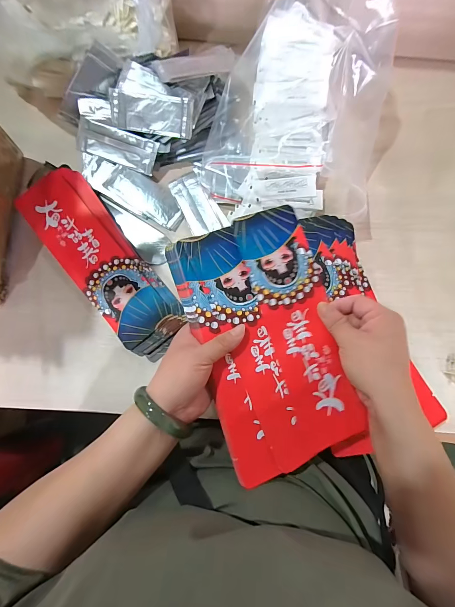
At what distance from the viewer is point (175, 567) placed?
0.183m

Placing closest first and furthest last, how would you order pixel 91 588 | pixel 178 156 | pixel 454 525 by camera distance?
1. pixel 91 588
2. pixel 454 525
3. pixel 178 156

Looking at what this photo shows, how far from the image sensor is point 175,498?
0.933ft

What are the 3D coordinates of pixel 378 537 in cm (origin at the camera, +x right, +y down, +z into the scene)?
(16.8, 26.0, 32.0)

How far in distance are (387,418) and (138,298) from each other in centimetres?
32.2

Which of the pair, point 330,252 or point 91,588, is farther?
point 330,252

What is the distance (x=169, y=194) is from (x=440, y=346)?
0.450 metres

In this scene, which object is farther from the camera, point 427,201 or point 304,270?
point 427,201

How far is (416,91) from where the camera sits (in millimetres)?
460

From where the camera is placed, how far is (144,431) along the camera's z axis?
0.889 feet

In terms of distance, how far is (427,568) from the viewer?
25.2 centimetres

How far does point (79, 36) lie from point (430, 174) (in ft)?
1.776

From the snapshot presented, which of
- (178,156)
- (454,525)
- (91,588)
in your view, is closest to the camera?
(91,588)

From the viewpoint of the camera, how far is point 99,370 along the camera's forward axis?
0.394 m

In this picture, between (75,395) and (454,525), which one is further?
(75,395)

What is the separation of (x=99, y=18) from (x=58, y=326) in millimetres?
437

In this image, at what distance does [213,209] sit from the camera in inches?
16.94

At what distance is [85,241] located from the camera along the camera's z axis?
1.318 ft

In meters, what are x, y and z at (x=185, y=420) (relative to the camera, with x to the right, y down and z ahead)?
(-0.041, 0.115, 0.283)

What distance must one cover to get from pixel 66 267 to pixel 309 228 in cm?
34.5

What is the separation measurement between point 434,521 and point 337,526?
0.091m

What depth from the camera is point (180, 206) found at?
1.429ft

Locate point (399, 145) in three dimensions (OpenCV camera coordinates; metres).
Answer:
(0.271, -0.249, 0.455)
